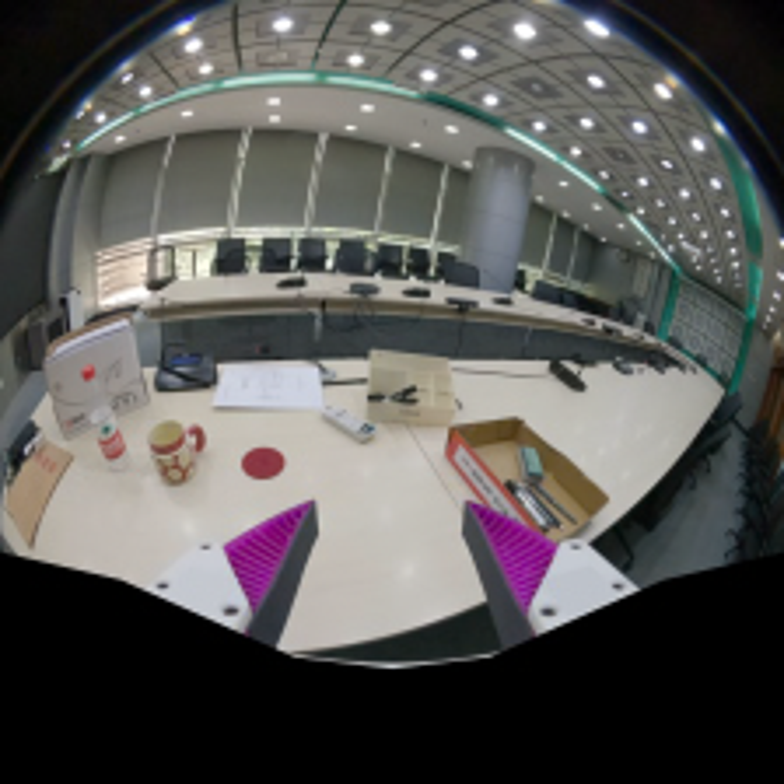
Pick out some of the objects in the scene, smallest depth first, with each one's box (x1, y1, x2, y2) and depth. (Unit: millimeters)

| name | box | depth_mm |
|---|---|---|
| patterned ceramic mug | [147, 420, 206, 486] | 422 |
| red round coaster | [242, 448, 284, 480] | 550 |
| white remote control | [322, 406, 378, 444] | 674 |
| cardboard box | [444, 416, 609, 542] | 706 |
| white paper sheet | [214, 364, 322, 410] | 754 |
| cardboard box | [368, 350, 455, 427] | 782 |
| black office chair | [214, 238, 248, 276] | 3371 |
| black office chair | [444, 259, 480, 287] | 3507 |
| black office chair | [144, 245, 178, 290] | 3523 |
| black office chair | [532, 280, 560, 304] | 3820 |
| black office chair | [259, 238, 290, 273] | 4152 |
| black office chair | [298, 238, 329, 273] | 4565 |
| black office chair | [336, 242, 374, 276] | 4761 |
| black office chair | [374, 245, 402, 276] | 5340 |
| black office chair | [406, 248, 430, 276] | 5716 |

